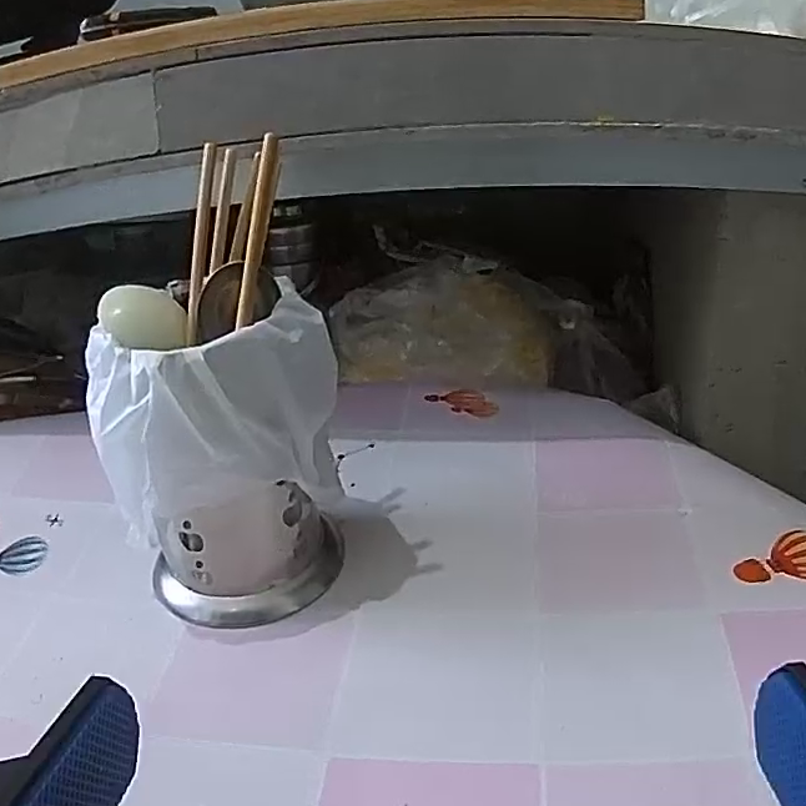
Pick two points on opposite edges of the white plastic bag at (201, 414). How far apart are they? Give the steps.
Real size ≈ 12.3 cm
Opposite edges: (93, 437), (335, 388)
Size in pixels = √((335 − 93)² + (437 − 388)²) = 247 px
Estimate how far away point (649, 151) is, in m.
0.469
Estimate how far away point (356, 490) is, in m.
0.526
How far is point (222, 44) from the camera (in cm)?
40.9
